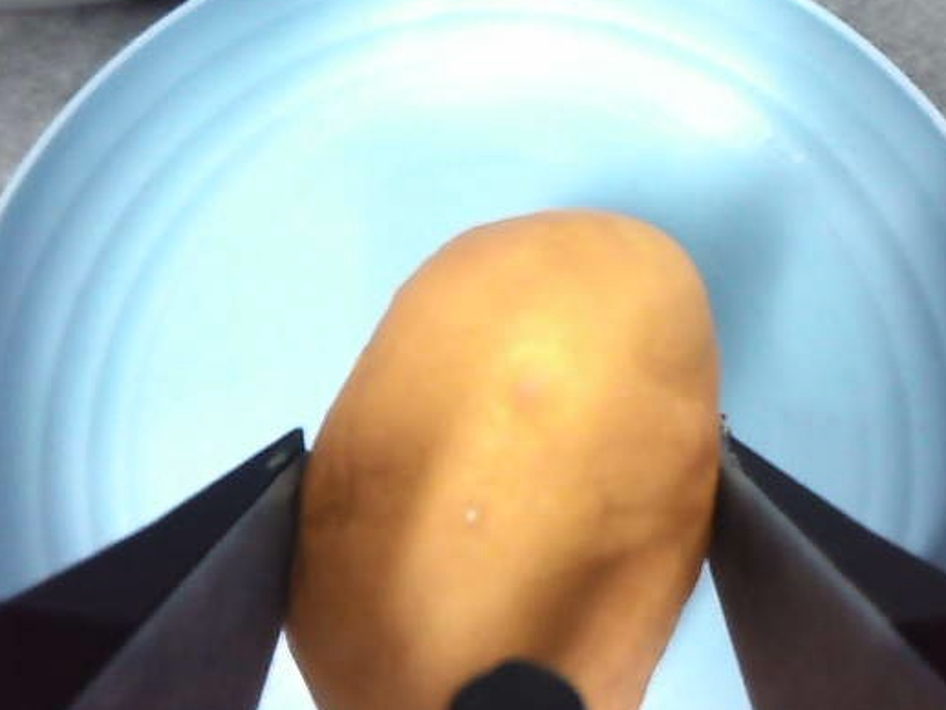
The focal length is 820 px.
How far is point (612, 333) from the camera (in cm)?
10.3
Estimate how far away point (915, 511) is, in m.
0.15
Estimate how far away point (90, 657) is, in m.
0.07
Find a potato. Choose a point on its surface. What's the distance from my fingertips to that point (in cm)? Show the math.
Where the fingertips would meet: pixel (504, 451), depth ~ 13.4 cm
Potato: pixel (520, 441), depth ~ 9.4 cm
Forward = object depth - fingertip depth = 9.4 - 13.4 = -4.0 cm
Right of the fingertips ~ 0.2 cm
Down from the fingertips ~ -0.9 cm
Total distance = sqrt(forward**2 + right**2 + down**2) = sqrt((-4.0)**2 + 0.2**2 + (-0.9)**2) = 4.1 cm
